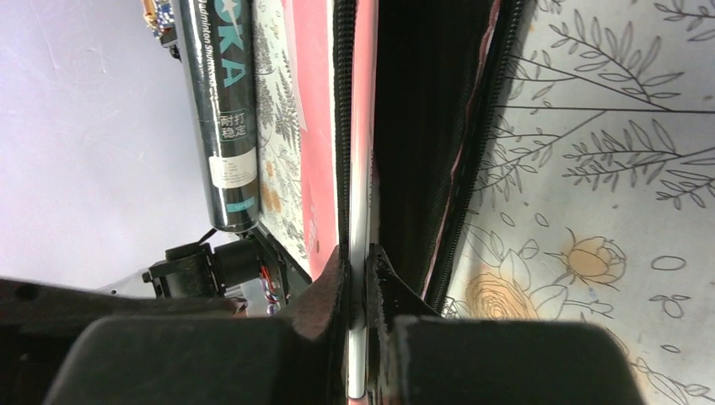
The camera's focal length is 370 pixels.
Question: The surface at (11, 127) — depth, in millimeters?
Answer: Approximately 582 millimeters.

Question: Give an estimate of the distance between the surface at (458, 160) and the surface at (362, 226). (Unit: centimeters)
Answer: That's roughly 6.3 centimeters.

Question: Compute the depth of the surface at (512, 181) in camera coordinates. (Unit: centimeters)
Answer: 14.3 centimeters or so.

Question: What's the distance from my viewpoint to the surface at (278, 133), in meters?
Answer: It's 0.366 meters away.

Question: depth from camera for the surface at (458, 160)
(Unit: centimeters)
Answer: Its depth is about 15.9 centimeters.

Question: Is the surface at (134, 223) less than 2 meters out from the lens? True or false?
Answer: True.

